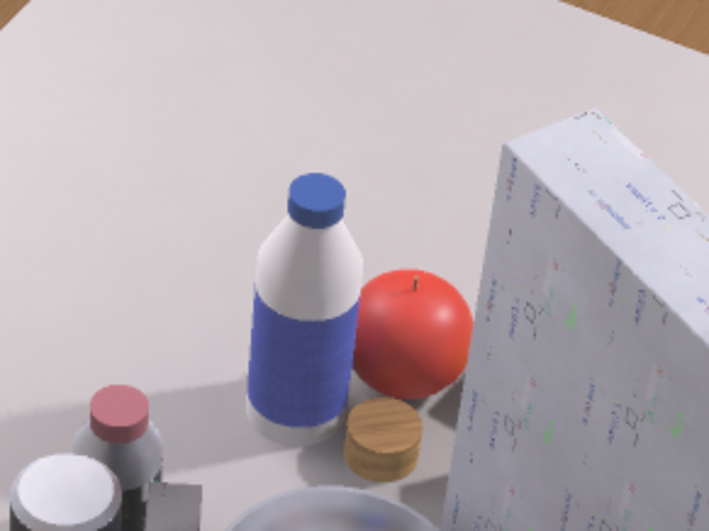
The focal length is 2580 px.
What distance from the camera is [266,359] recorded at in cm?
142.9

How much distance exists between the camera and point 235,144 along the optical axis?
164.9cm

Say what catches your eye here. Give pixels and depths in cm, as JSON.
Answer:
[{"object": "cylinder", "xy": [383, 439], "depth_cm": 144.1}]

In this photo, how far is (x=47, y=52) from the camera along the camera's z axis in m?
1.699

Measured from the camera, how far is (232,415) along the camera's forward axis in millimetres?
1480

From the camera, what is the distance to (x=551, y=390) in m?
1.255

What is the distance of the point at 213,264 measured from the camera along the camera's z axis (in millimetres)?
1568

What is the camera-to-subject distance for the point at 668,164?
65.83 inches
